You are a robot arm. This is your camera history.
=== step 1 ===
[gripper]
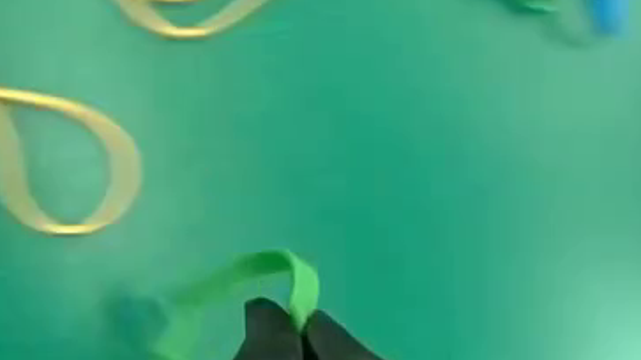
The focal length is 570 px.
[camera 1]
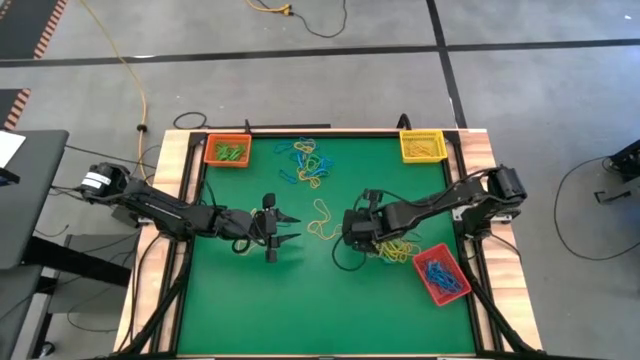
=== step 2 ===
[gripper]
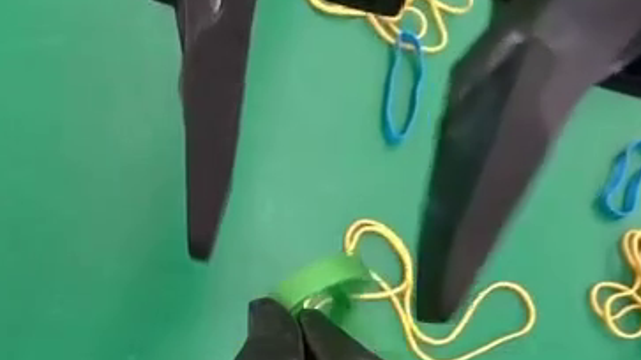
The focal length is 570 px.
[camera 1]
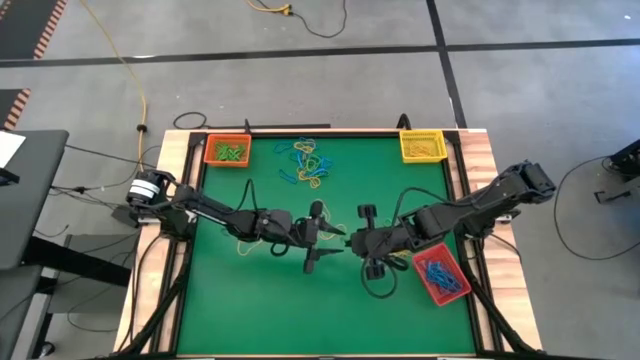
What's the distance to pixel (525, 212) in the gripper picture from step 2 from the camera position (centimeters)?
37.5 centimetres.

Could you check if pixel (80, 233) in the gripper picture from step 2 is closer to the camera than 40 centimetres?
Yes.

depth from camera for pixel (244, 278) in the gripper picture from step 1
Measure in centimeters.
17.1 centimetres.

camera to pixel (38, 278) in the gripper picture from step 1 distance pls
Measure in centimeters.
14.1 centimetres.

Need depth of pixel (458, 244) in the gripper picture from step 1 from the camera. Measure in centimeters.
22.5 centimetres.

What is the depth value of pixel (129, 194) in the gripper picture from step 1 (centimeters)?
15.8 centimetres.

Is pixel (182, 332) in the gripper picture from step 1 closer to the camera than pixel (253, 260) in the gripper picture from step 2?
Yes.

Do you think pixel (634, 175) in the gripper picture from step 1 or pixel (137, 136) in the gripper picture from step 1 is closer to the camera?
Pixel (137, 136) in the gripper picture from step 1.

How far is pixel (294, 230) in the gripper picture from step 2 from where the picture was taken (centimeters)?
31.2 centimetres.

